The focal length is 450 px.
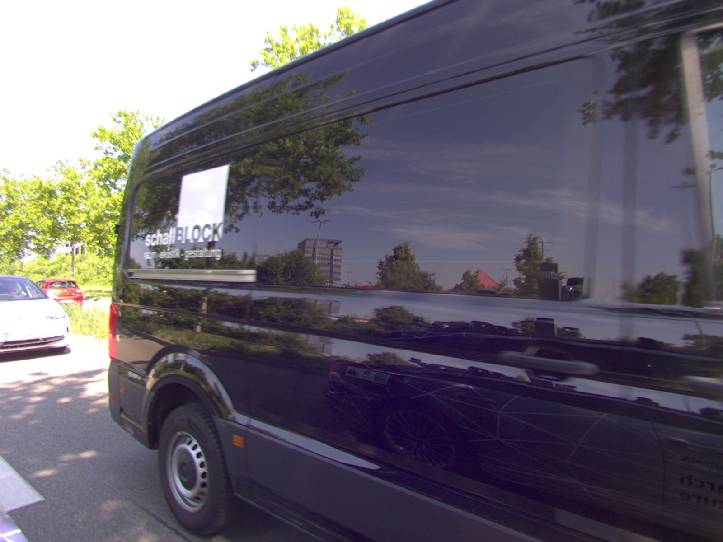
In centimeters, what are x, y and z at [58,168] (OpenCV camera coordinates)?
(-2501, -823, 3566)

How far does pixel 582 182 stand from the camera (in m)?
1.38

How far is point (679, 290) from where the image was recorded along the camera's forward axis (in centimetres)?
263

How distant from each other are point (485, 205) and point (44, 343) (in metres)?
9.01

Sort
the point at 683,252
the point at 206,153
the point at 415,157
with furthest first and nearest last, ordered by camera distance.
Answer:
the point at 683,252
the point at 206,153
the point at 415,157

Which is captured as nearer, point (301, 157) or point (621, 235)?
point (621, 235)

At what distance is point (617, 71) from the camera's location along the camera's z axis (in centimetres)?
133

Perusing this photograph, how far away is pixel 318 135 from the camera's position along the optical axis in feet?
6.71

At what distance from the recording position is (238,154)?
2370 mm

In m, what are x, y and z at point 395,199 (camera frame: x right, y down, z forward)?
(0.13, -0.27, 1.75)

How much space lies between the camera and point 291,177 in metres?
2.13

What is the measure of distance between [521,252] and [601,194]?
0.86 ft

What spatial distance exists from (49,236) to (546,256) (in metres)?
46.5

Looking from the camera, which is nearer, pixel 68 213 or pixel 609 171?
pixel 609 171

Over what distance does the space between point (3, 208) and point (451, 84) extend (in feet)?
187

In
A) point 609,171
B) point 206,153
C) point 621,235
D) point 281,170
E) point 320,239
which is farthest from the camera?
point 206,153

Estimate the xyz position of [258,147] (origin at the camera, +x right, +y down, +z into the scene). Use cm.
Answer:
(-53, -61, 227)

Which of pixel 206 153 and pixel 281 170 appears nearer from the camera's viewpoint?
pixel 281 170

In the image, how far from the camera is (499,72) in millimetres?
1548

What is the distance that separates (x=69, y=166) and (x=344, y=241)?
143 ft

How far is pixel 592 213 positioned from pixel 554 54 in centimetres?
56

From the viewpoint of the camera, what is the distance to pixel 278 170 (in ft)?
7.16

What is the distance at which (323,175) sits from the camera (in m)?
2.00
